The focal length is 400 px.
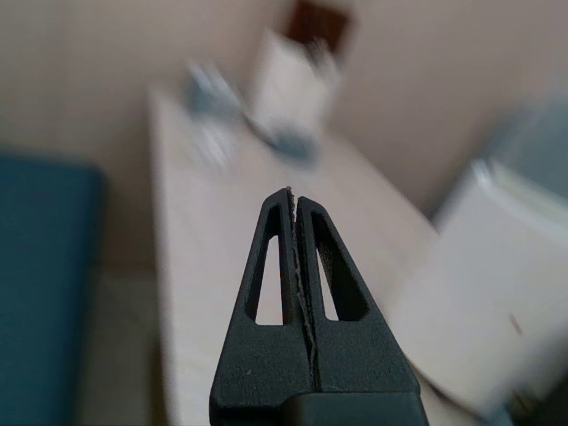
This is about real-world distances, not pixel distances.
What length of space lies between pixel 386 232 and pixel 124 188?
2.993 ft

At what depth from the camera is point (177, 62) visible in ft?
3.747

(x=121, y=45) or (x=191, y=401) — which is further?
(x=121, y=45)

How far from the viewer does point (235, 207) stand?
69.9 centimetres

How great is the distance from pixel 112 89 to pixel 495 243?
1067 mm

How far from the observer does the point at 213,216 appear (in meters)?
0.645

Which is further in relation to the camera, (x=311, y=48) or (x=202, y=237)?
(x=311, y=48)

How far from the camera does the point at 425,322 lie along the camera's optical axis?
496mm

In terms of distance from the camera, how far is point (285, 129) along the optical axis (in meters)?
1.027

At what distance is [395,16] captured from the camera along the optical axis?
123.2 cm

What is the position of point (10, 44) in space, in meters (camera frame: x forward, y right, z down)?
(0.972, -0.698, -0.431)

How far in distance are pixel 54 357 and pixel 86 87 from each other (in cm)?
77.2

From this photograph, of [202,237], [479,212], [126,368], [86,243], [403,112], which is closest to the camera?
[479,212]

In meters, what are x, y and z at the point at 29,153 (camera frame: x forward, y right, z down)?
(1.144, -0.760, -0.178)

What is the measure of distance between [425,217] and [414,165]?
297 mm

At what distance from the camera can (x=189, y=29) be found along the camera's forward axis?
1099 mm

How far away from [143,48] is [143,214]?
57.7cm

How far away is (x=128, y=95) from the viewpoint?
1.151m

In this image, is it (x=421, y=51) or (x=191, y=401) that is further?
(x=421, y=51)

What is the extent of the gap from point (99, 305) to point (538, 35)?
5.753 feet

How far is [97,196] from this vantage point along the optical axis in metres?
1.121

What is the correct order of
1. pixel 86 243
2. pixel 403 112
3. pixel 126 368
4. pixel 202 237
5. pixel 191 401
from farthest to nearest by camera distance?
pixel 403 112, pixel 126 368, pixel 86 243, pixel 202 237, pixel 191 401

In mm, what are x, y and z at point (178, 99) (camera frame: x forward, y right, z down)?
(1064, -284, -307)
